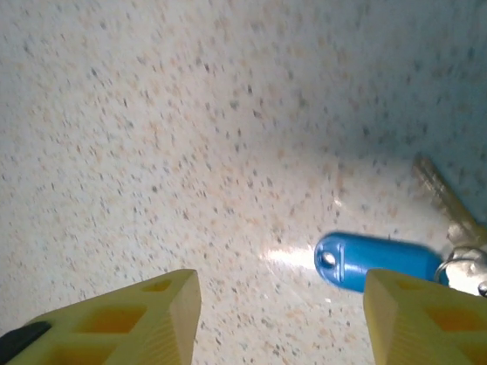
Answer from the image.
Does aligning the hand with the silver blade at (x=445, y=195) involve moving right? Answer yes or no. Yes.
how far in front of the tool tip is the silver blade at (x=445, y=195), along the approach 2.6 centimeters.
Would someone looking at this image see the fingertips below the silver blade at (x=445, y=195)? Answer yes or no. Yes.
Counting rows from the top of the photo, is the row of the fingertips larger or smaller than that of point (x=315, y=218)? Larger.
